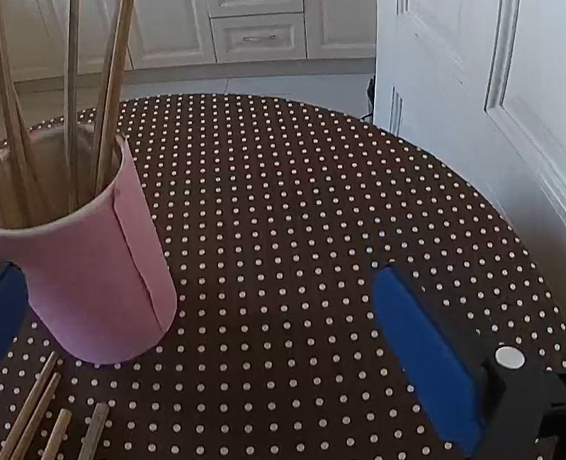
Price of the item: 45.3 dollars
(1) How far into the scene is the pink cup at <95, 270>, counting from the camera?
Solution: 16.9 cm.
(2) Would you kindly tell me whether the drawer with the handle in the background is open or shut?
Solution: Shut
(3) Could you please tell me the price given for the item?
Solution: The item's price is 45.3 dollars.
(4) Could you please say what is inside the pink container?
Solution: Thin wooden sticks
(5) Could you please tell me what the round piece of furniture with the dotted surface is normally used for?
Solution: Placing things on
